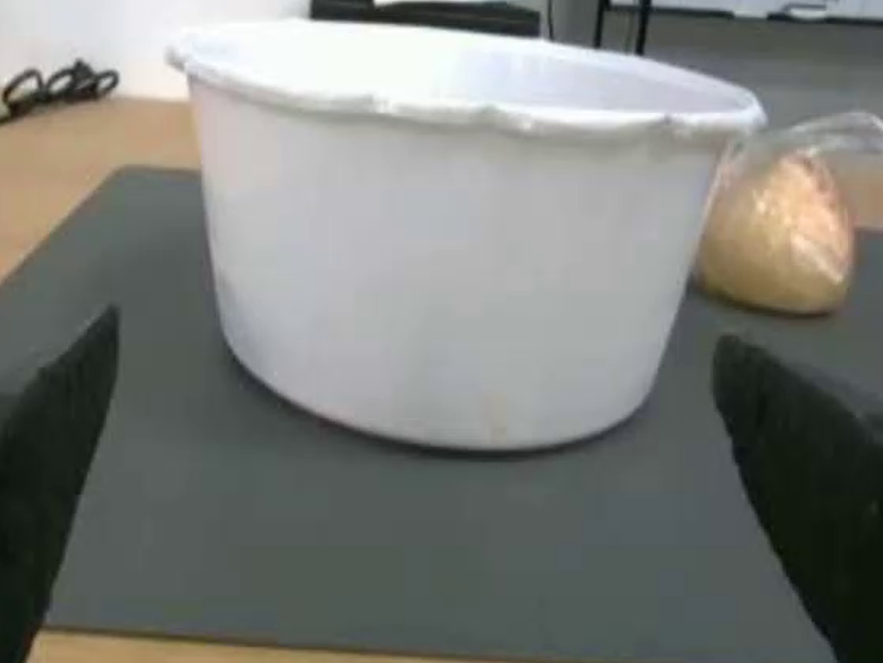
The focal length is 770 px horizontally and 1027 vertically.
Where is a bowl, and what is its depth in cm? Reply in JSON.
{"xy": [466, 228], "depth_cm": 23.8}
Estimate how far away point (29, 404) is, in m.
0.10
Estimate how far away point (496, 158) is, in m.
0.23
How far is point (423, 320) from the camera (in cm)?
25.4
